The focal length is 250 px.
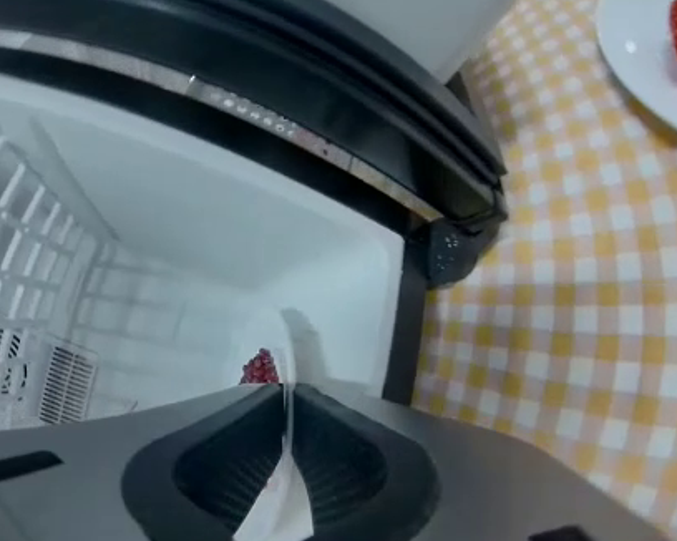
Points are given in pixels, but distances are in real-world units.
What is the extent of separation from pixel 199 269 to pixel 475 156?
9.52 inches

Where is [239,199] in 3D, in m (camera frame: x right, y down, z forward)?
(-0.045, -0.033, 0.108)

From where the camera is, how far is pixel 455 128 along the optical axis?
8.8 cm

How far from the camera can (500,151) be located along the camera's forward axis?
107 mm

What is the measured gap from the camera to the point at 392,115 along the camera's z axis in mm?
80

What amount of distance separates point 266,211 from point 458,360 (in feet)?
0.43

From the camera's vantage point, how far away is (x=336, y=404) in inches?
3.57

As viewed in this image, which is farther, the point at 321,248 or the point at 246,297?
the point at 246,297

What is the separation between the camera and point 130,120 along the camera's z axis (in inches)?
2.63

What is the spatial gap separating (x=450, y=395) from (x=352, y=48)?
162 mm

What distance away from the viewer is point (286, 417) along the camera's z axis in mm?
103

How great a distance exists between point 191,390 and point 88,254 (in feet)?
0.62

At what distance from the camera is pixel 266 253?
0.16 meters

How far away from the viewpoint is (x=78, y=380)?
162 millimetres

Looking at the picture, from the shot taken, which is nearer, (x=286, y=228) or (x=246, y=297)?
(x=286, y=228)

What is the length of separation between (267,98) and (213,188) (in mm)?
48

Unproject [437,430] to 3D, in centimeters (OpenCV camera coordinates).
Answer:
(3.3, 5.0, 7.2)

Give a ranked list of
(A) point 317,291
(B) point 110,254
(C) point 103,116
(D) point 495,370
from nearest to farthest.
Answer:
1. (C) point 103,116
2. (D) point 495,370
3. (A) point 317,291
4. (B) point 110,254

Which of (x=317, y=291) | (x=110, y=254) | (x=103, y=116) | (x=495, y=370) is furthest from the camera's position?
(x=110, y=254)

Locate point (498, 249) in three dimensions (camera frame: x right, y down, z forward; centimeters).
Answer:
(9.0, -1.1, 13.4)

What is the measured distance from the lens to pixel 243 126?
8.5 centimetres

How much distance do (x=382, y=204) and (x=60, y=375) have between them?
336 mm

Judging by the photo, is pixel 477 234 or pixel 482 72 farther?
pixel 482 72
